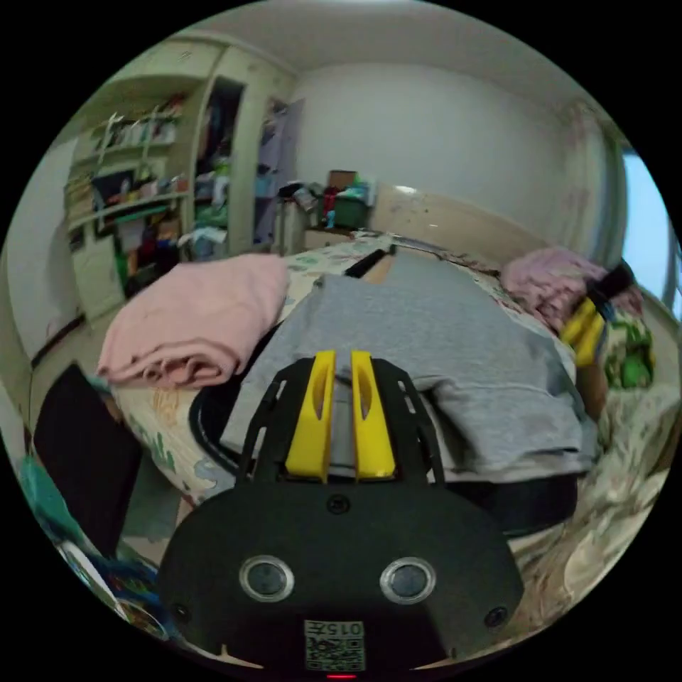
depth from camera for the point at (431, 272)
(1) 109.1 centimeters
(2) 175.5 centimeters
(1)
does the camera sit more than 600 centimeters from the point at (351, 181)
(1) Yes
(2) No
(2)
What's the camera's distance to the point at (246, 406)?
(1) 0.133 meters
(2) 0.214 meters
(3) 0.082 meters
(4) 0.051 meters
(2)
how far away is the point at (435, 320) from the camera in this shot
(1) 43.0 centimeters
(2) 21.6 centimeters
(1)
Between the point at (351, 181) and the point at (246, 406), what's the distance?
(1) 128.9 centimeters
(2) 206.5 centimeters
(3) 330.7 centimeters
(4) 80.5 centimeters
(3)
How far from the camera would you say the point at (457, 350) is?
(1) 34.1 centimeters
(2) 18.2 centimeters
(1)
